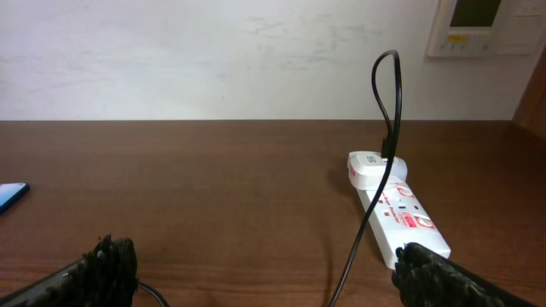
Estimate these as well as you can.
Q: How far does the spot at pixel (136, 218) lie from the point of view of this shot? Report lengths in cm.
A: 35.2 cm
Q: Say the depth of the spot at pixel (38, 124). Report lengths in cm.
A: 61.4 cm
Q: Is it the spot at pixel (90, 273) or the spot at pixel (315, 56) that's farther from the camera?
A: the spot at pixel (315, 56)
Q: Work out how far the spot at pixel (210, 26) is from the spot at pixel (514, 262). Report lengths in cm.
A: 57.6 cm
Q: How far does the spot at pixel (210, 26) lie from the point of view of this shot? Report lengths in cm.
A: 53.4 cm
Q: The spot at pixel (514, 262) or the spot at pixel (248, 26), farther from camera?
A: the spot at pixel (248, 26)
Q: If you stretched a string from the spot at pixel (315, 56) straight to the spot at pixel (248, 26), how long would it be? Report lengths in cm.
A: 14.5 cm
